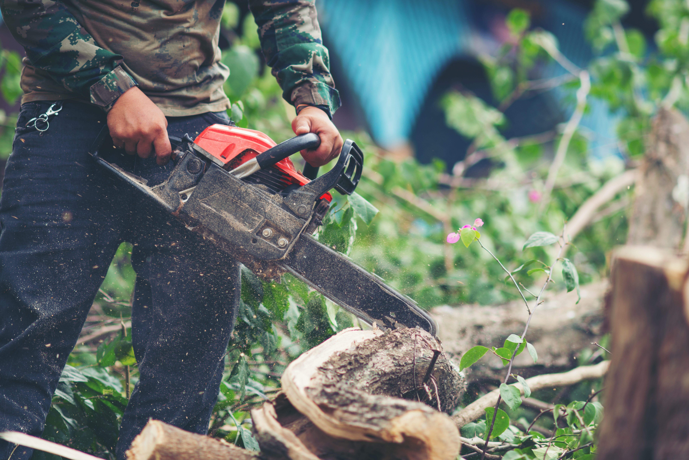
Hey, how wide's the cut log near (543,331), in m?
roughly 0.159 m
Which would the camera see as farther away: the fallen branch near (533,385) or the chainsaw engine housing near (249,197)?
the fallen branch
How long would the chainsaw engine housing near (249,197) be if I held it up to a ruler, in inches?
roughly 14.2 in
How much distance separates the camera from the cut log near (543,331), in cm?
roughly 120.1 cm
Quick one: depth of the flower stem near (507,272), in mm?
roughly 894 mm
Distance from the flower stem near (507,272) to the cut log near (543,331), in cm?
roughly 38.0 cm
